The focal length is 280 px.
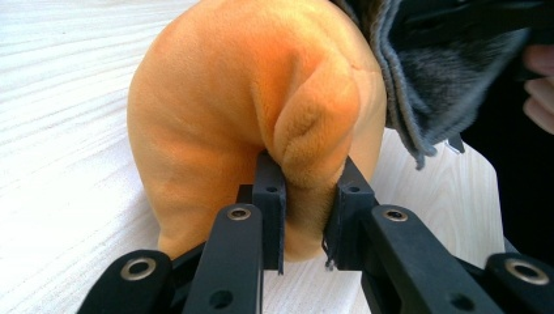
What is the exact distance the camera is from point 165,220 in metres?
0.109

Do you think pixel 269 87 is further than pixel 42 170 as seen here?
No

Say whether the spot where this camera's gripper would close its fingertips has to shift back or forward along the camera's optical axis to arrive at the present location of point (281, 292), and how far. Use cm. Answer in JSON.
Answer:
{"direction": "forward", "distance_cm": 3.4}

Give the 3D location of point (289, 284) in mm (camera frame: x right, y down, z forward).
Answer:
(7, 68, 152)

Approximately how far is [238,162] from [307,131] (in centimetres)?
3.3

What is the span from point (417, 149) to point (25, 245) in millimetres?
190

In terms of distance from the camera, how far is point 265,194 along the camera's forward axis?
76mm

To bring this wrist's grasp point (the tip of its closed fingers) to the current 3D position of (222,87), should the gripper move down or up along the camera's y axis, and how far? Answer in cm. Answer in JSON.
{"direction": "up", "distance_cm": 2.8}

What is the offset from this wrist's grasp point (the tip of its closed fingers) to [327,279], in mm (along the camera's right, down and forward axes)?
(19, 63, 49)

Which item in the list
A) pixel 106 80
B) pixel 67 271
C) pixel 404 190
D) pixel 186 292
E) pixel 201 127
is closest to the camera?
pixel 186 292

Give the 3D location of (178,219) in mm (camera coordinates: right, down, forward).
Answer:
(-37, 23, 106)

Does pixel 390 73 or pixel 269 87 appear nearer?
pixel 269 87

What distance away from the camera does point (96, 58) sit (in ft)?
0.685

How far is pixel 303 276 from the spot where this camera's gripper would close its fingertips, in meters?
0.075

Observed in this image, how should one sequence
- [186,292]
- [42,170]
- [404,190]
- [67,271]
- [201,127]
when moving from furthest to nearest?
[404,190] → [42,170] → [67,271] → [201,127] → [186,292]

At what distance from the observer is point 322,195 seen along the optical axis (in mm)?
83

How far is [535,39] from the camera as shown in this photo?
107mm

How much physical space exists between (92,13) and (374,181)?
11.11 inches

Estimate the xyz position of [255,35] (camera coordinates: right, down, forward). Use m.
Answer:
(-0.006, -0.032, 0.074)

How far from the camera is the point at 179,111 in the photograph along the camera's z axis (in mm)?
89

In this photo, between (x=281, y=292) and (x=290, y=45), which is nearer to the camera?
(x=290, y=45)

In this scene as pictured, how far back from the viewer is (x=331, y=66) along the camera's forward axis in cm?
7.0

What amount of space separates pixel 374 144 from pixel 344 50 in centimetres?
4.9

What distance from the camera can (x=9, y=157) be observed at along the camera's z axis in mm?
139

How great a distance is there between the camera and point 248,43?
0.075 metres

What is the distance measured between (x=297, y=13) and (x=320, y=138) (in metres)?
0.033

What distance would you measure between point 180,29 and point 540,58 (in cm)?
13.8
